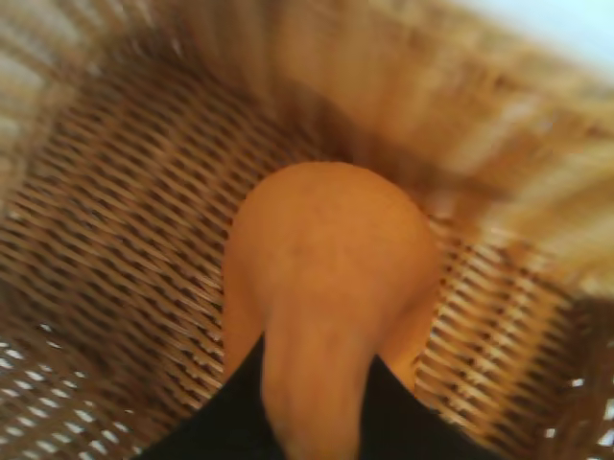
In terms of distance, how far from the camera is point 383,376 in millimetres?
88

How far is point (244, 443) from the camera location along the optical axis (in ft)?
0.22

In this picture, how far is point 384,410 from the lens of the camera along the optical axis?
0.08 meters
